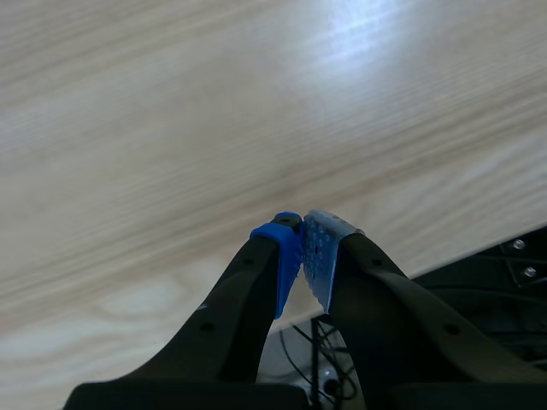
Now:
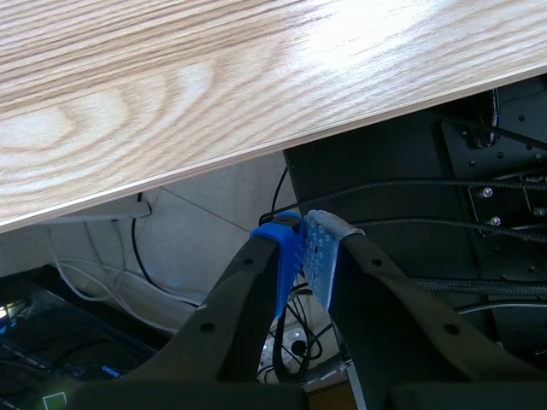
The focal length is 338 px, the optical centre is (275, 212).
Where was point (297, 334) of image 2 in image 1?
[327, 372]
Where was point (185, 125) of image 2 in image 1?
hidden
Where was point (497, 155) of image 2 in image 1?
hidden
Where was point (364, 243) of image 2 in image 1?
on the gripper
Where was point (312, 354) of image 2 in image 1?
[345, 394]
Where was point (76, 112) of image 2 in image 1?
[186, 278]
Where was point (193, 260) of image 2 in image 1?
hidden
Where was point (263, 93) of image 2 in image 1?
hidden
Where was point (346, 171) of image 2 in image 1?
hidden
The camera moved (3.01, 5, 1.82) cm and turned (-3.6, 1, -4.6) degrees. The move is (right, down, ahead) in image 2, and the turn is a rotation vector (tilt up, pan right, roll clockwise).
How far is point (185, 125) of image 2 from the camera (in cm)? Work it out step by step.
Match in image 1: hidden, so can't triangulate
Depth ≈ 11.7 cm
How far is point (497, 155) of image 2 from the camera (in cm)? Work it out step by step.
Match in image 1: hidden, so can't triangulate
Depth ≈ 33.4 cm
